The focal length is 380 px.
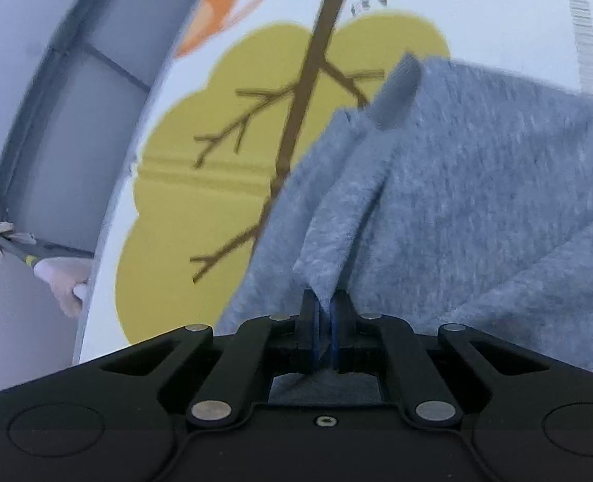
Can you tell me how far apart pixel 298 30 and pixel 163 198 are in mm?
224

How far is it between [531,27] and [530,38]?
1.4cm

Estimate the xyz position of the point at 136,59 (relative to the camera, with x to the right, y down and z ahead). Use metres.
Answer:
(-0.704, -0.757, 1.399)

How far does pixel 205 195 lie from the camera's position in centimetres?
35.0

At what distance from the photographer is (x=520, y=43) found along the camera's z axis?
24.4 centimetres

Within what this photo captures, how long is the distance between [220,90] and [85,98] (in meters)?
1.193

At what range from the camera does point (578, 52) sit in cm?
21.9

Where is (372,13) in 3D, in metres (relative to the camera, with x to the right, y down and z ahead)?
(0.070, -0.217, 0.313)

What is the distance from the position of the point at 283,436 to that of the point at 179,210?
1.092 feet

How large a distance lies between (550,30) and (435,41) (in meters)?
0.106

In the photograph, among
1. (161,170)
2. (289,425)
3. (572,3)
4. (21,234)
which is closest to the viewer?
(289,425)

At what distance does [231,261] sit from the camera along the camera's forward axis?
1.045ft

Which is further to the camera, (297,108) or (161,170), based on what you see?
(161,170)

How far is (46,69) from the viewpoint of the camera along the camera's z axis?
3.405 feet

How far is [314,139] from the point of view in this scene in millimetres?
308

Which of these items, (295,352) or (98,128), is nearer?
(295,352)

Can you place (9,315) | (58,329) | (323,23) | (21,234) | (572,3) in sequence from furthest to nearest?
(58,329) → (9,315) → (21,234) → (323,23) → (572,3)

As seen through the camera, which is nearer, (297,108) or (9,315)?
(297,108)

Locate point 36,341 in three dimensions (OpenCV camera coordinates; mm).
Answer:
(-1002, 410, 1180)

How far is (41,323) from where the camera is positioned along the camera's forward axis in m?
1.199

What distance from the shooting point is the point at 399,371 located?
0.071m

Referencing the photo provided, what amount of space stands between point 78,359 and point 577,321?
479 mm

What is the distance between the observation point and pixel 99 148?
134.8 cm
